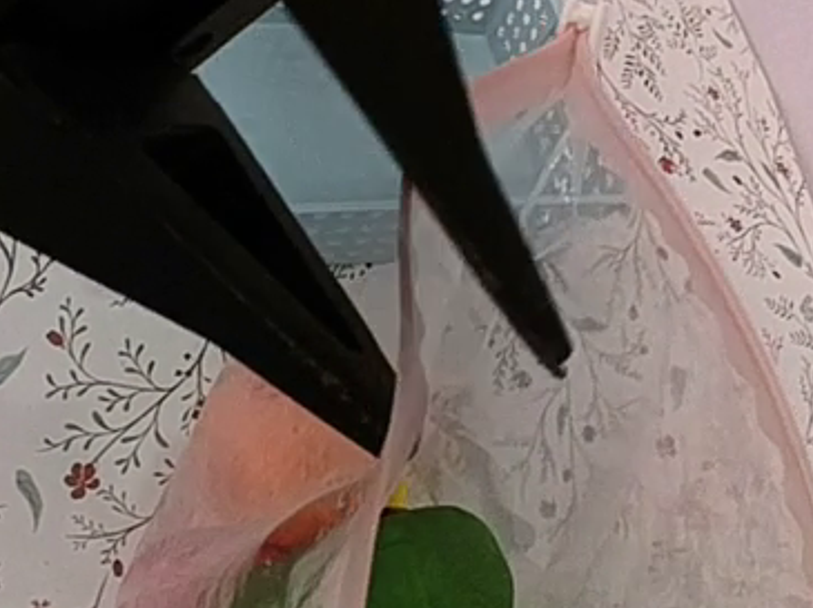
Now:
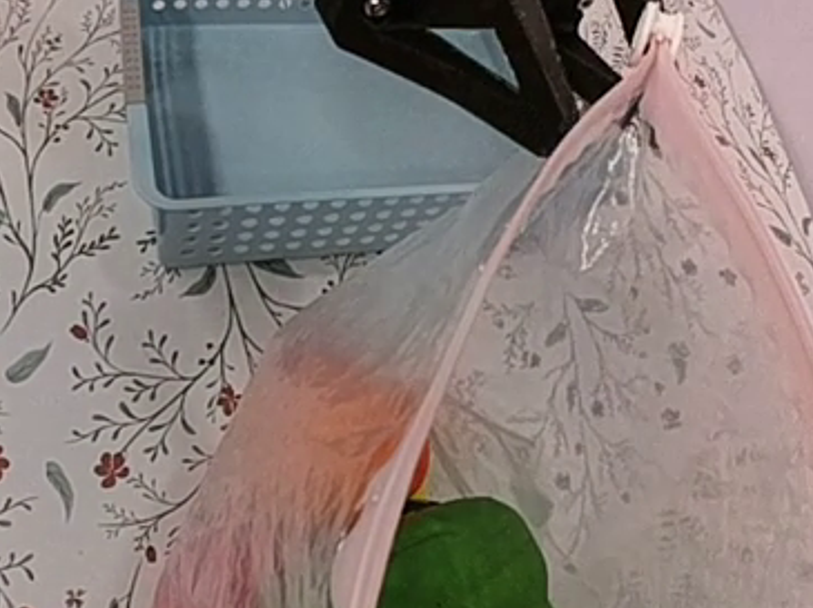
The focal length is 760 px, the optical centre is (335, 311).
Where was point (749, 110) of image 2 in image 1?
[764, 123]
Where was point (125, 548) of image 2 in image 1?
[92, 561]
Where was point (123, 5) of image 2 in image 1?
hidden
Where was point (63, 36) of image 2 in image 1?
hidden
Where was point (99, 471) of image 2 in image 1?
[69, 481]
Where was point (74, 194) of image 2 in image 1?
hidden
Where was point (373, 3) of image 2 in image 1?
moved
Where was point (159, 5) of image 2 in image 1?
hidden
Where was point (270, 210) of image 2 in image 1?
hidden
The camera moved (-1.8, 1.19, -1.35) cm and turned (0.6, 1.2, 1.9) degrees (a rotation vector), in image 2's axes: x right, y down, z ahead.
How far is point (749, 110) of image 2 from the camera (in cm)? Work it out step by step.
Match in image 1: (764, 123)
Lens distortion: too large to triangulate
Depth by eye ~ 63.4 cm
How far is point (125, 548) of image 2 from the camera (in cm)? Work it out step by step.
Match in image 1: (92, 561)
Lens distortion: too large to triangulate
Depth by eye ~ 35.7 cm
